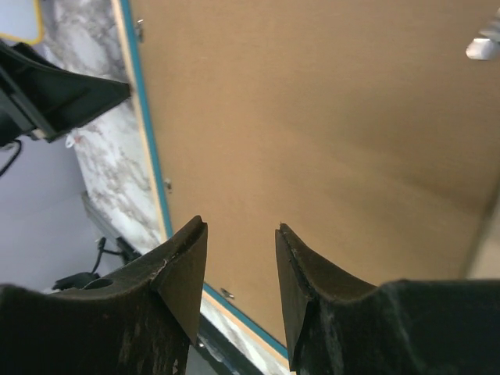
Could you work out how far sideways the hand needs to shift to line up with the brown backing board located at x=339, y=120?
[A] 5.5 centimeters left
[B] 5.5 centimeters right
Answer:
B
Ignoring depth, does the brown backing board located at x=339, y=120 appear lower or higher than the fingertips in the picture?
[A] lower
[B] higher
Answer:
B
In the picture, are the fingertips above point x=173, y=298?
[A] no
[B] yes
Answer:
B
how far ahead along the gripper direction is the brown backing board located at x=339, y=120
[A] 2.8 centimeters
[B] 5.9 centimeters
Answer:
B
